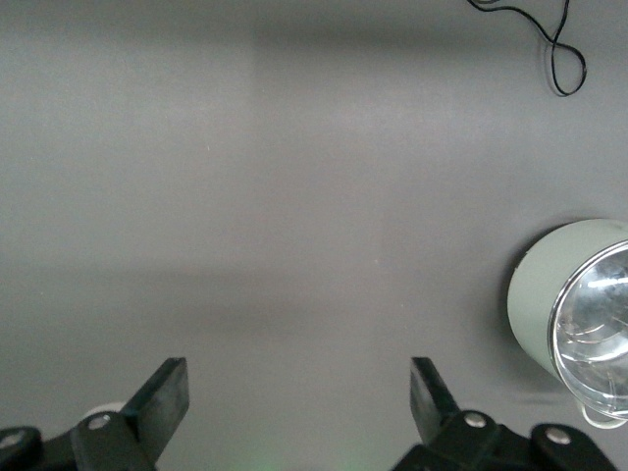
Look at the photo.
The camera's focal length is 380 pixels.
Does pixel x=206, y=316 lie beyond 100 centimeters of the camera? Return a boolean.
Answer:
false
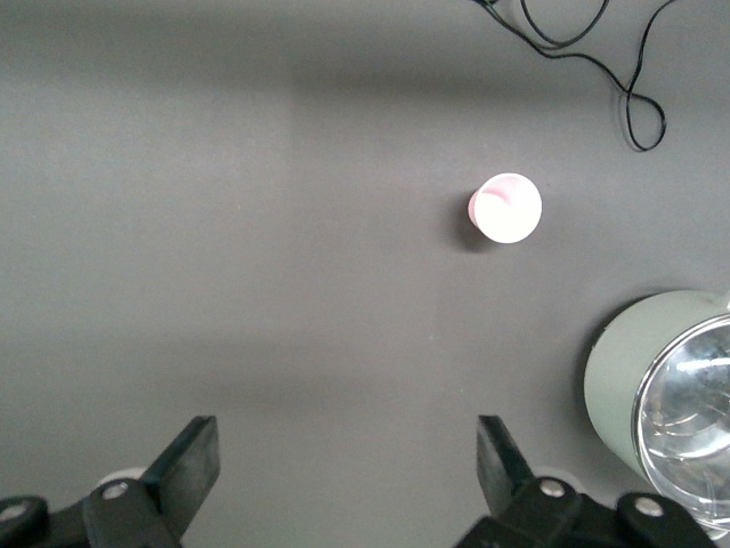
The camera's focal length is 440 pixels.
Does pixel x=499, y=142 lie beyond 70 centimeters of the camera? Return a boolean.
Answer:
false
